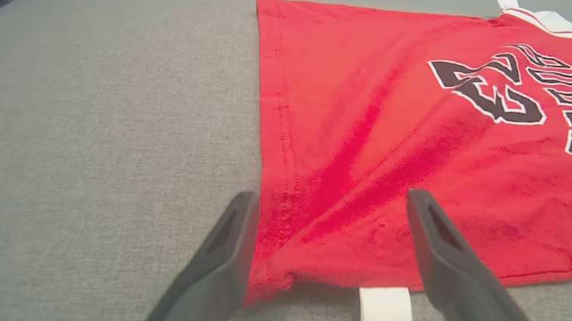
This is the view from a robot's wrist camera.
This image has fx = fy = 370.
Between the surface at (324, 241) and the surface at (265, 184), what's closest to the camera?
The surface at (324, 241).
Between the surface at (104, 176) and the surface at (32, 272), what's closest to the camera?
The surface at (32, 272).
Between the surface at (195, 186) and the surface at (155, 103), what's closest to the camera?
The surface at (195, 186).
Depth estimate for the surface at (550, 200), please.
Approx. 18.7cm.
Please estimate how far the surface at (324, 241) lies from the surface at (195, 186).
Approx. 7.9cm.
